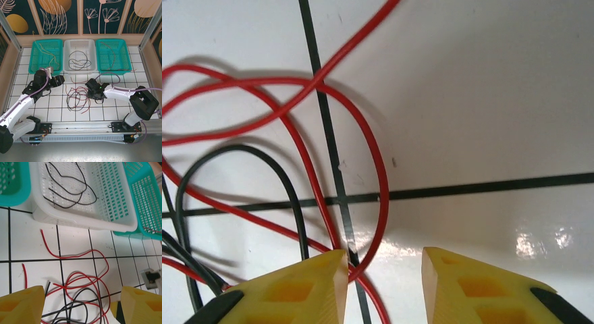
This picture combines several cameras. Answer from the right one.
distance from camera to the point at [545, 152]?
3.6 in
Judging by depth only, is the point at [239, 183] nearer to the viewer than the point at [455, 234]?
no
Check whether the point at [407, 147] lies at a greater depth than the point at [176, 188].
no
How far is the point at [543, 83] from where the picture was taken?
3.4 in
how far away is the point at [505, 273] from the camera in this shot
2.8 in
